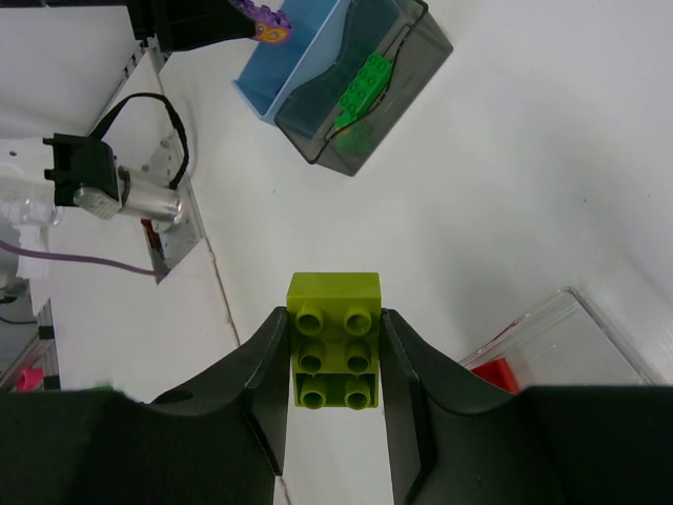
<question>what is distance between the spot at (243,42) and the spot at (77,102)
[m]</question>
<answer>0.451 metres.</answer>
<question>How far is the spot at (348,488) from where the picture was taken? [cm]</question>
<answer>39.0 centimetres.</answer>
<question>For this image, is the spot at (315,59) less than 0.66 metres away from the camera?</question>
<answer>Yes.</answer>
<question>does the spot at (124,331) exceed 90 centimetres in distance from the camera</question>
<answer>No.</answer>
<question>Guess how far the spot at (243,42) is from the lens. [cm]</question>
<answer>56.2 centimetres.</answer>
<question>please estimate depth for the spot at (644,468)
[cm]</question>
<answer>3.0 centimetres.</answer>
